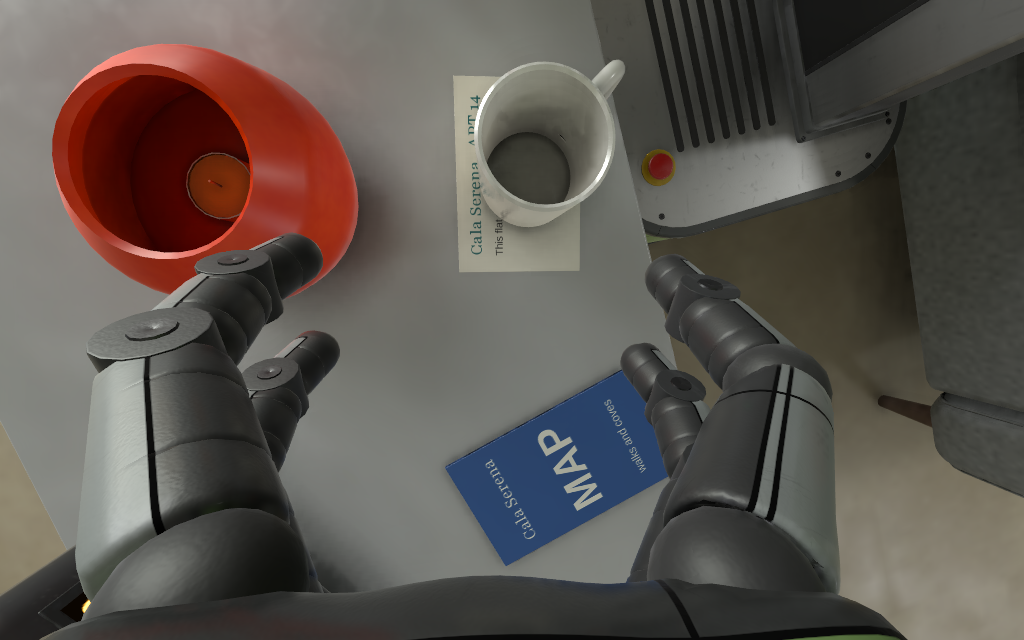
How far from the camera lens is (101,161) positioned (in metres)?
0.21

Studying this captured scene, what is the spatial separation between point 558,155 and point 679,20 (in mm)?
368

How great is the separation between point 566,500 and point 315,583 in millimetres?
297

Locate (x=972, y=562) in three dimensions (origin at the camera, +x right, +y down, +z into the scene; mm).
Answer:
(1145, 603, 929)

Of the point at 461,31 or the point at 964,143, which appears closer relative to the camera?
the point at 461,31

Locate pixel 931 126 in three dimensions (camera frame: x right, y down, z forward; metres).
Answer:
(0.651, -0.300, 0.580)

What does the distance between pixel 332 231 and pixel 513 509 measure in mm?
269

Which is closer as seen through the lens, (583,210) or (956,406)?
(583,210)

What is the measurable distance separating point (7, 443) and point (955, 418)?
69.10 inches

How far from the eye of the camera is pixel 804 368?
0.239 ft

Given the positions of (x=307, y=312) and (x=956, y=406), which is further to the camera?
(x=956, y=406)

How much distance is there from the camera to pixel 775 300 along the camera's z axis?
31.76 inches

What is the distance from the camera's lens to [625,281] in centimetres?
31.8

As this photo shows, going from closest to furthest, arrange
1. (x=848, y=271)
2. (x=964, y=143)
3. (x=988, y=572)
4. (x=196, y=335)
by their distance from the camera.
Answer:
(x=196, y=335)
(x=964, y=143)
(x=848, y=271)
(x=988, y=572)

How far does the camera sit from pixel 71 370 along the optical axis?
11.55 inches

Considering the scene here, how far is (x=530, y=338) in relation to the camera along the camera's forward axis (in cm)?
31.8

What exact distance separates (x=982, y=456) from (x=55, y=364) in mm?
1208

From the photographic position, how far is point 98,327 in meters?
0.29

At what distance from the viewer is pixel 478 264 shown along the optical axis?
30.6 centimetres

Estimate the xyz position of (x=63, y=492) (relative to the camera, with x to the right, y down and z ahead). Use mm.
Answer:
(-365, 140, 304)

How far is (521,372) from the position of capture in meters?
0.32

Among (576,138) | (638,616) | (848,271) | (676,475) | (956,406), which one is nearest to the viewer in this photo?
(638,616)

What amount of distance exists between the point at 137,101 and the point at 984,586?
1.77 meters
